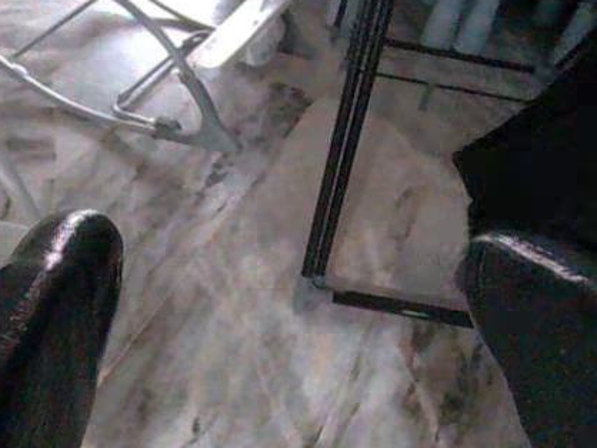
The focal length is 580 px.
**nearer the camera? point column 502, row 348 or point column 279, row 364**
point column 502, row 348

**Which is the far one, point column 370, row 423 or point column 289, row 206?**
point column 289, row 206

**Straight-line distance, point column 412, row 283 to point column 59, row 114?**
approximately 71.0 centimeters

